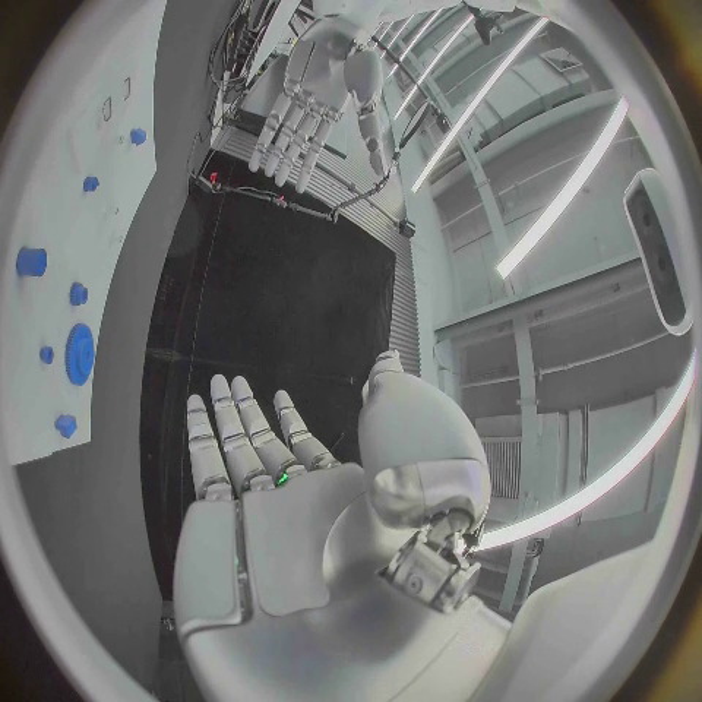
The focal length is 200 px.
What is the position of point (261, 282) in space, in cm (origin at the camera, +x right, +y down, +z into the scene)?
(-37.7, -24.4, 81.7)

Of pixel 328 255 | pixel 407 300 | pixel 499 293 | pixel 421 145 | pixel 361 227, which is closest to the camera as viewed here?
pixel 328 255

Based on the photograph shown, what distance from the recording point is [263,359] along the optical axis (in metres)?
0.80

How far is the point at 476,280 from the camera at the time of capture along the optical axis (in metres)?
2.34

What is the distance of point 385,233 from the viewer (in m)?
1.44

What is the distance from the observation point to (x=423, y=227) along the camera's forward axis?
2.23 metres

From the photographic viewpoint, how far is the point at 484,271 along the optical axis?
222.6cm

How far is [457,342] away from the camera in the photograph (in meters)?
2.15

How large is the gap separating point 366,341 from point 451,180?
3.07 metres

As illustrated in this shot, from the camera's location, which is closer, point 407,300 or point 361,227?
point 361,227

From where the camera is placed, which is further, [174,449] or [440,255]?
[440,255]

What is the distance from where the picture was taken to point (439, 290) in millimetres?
2183

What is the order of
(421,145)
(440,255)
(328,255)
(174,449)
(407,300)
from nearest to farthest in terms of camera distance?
(174,449), (328,255), (407,300), (440,255), (421,145)

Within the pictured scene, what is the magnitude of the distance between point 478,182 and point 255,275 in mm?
2700

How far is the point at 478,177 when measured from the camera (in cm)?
177.7

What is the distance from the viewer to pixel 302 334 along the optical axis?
90.2cm

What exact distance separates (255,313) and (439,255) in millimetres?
2474

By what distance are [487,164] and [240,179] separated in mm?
3236

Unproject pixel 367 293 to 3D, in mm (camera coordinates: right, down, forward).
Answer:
(138, -278, 1162)

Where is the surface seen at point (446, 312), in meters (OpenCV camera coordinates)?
(1.250, -0.380, 2.212)

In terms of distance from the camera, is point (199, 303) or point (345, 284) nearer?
point (199, 303)

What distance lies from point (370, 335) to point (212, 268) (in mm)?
873

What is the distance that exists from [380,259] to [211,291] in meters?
1.02
